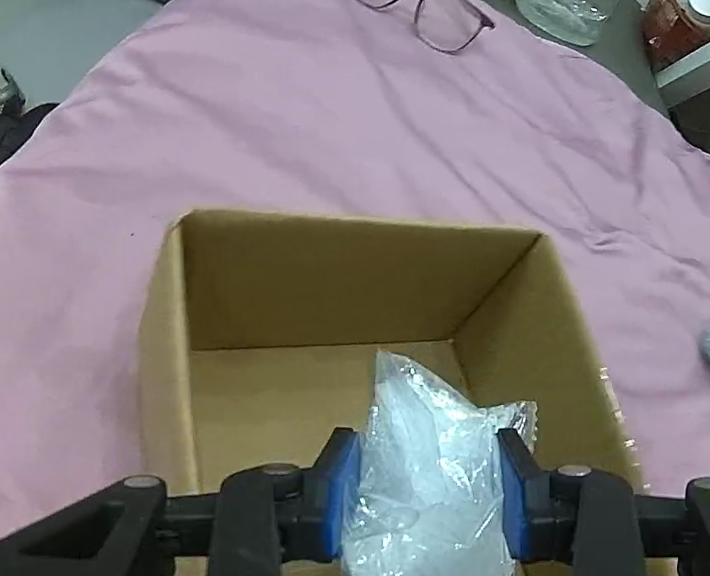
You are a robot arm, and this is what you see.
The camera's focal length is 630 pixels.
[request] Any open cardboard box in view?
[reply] yes
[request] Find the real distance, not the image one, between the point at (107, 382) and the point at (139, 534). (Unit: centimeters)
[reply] 19.2 cm
